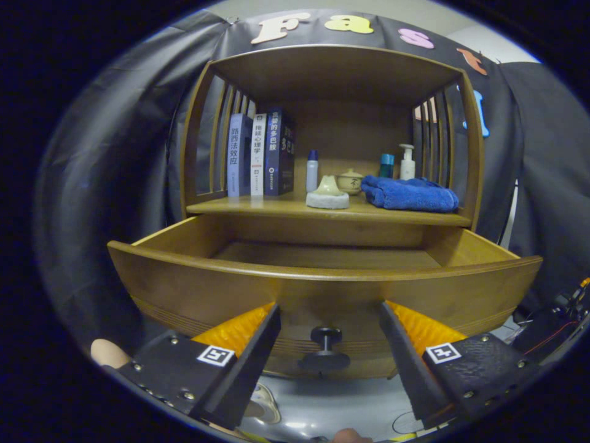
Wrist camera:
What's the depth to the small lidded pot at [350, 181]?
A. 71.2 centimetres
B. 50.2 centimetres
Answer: B. 50.2 centimetres
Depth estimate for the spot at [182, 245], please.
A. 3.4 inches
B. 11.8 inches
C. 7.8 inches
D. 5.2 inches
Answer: B. 11.8 inches
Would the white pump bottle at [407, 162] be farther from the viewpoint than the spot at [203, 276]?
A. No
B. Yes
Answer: B. Yes
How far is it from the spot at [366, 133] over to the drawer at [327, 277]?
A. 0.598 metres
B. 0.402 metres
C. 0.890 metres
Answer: A. 0.598 metres
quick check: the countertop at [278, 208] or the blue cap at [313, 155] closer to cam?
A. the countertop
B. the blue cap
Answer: A. the countertop
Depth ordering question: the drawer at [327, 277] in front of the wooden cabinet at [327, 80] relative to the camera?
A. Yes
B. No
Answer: A. Yes
